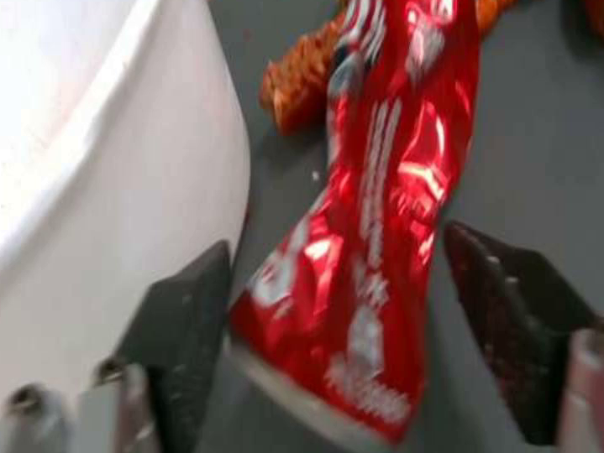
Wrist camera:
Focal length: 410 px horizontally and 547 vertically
| camera-to-spot at (495, 150) distance | 16.1 cm |
| camera-to-crushed red can @ (370, 174) distance | 11.6 cm |
| camera-to-spot at (132, 111) distance | 10.6 cm |
| camera-to-spot at (356, 63) distance | 12.1 cm |
| camera-to-spot at (501, 104) distance | 17.0 cm |
| camera-to-spot at (58, 176) distance | 9.2 cm |
| camera range to the spot at (72, 268) | 10.0 cm |
